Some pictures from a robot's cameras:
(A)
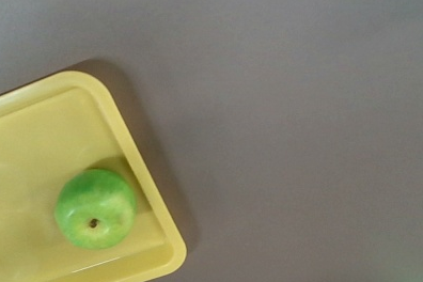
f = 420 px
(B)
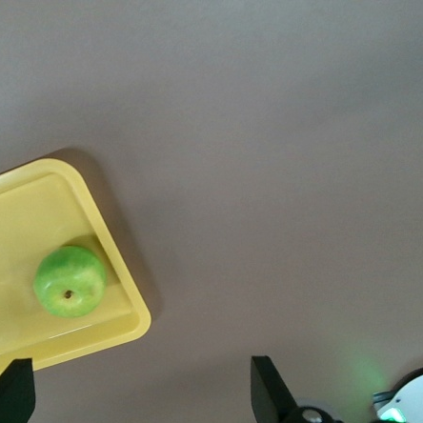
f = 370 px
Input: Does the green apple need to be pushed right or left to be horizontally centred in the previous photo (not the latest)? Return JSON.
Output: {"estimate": "right"}
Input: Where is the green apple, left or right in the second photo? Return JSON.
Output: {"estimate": "left"}
